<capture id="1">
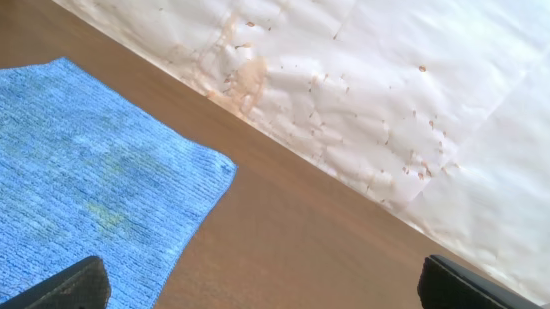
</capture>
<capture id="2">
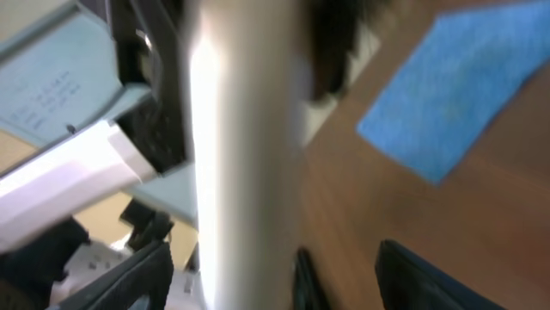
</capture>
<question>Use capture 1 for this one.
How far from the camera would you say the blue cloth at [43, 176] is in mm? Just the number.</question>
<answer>284</answer>
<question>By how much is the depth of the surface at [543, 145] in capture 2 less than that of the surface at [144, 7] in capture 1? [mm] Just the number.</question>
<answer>271</answer>
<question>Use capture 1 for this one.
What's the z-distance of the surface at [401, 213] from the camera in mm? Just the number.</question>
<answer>661</answer>
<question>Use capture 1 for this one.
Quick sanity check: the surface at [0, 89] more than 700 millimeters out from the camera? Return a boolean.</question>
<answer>False</answer>
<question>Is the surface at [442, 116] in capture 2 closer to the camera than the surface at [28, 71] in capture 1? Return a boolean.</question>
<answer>False</answer>
